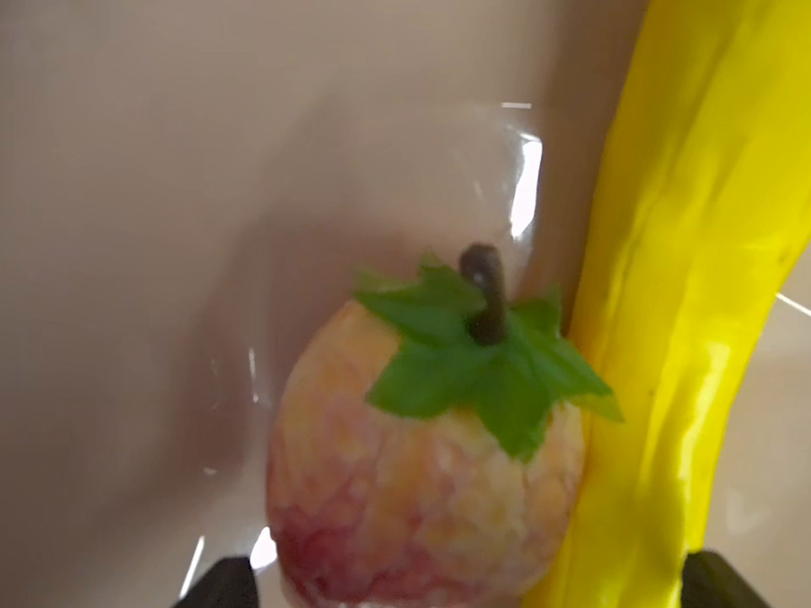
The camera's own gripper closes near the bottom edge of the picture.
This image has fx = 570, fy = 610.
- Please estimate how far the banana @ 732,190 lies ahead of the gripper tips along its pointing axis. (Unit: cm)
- 1.3 cm
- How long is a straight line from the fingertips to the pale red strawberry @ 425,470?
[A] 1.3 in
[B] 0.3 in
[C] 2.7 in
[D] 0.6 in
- [A] 1.3 in
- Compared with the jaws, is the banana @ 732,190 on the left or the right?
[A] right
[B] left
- [A] right
